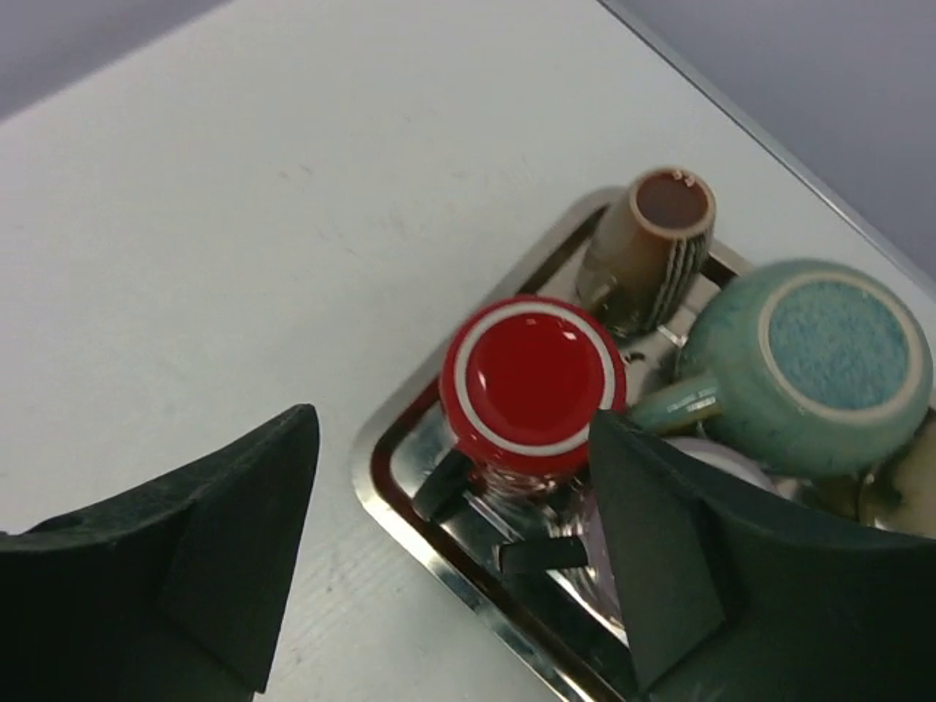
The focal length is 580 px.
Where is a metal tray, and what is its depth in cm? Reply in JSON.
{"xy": [541, 614], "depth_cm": 29.4}
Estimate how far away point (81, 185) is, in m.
0.394
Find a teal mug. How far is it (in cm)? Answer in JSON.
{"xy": [805, 366], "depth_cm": 25.1}
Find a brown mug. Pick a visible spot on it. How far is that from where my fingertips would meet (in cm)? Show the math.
Where the fingertips would meet: pixel (453, 421), depth ≈ 14.9 cm
Brown mug: pixel (648, 249), depth ≈ 27.7 cm
Ahead = object depth - fingertip depth = 27.7 - 14.9 = 12.8 cm
Right of the fingertips ≈ 9.2 cm
Down from the fingertips ≈ -6.7 cm
Distance = √(ahead² + right² + down²) = √(12.8² + 9.2² + (-6.7)²) = 17.1 cm
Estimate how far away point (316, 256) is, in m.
0.370
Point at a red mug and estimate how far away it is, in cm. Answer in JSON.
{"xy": [531, 366], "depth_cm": 25.1}
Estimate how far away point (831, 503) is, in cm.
31.0
